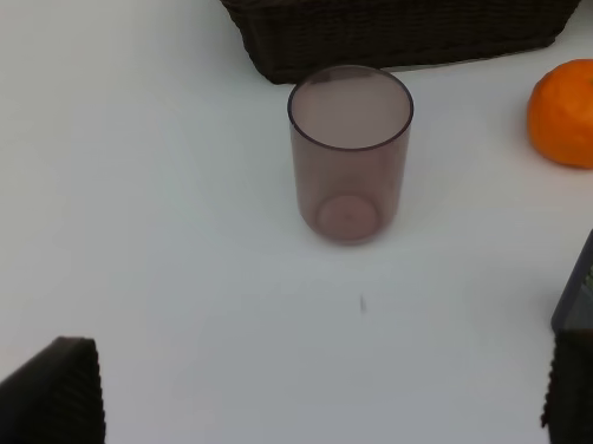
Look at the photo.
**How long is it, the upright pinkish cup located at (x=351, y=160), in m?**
About 0.112 m, I think.

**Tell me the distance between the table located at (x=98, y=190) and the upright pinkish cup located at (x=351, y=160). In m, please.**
Looks like 0.201 m.

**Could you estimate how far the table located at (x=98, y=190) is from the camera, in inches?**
Close to 19.5 in.

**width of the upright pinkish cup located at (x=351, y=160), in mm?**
About 64 mm across.

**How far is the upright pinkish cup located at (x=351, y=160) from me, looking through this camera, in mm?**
Its depth is about 381 mm.

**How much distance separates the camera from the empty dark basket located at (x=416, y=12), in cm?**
About 50.5 cm.

